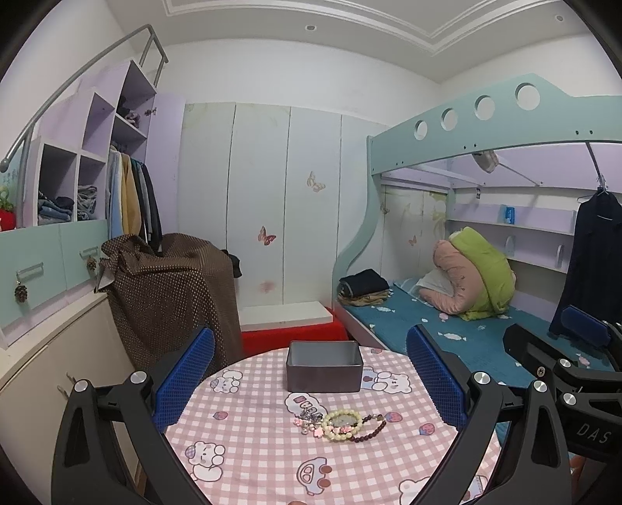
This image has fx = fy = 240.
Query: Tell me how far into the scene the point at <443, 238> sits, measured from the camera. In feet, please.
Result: About 7 feet from the camera.
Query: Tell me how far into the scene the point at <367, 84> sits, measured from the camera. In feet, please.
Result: About 5 feet from the camera.
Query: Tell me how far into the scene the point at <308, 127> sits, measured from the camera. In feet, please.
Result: About 5 feet from the camera.
